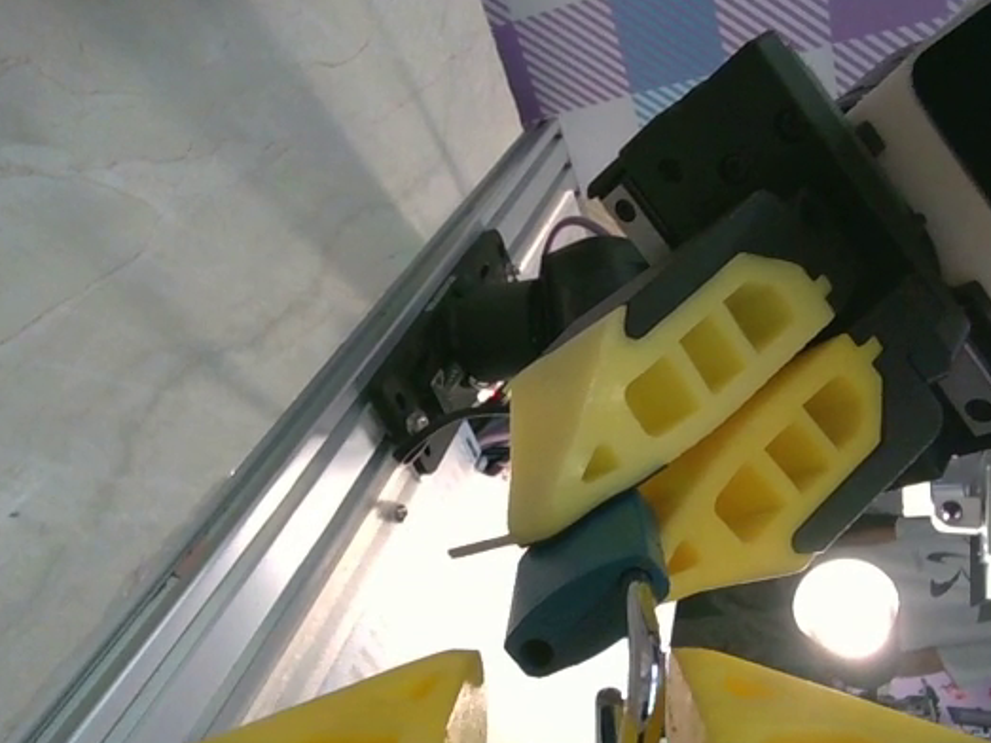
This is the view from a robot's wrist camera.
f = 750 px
### Teleop here, how wide is the dark padlock at (573, 575) so I can set the jaws?
a. 3.6 centimetres
b. 2.5 centimetres
b. 2.5 centimetres

### what depth is the dark padlock at (573, 575) at
a. 7.0 centimetres
b. 10.2 centimetres
b. 10.2 centimetres

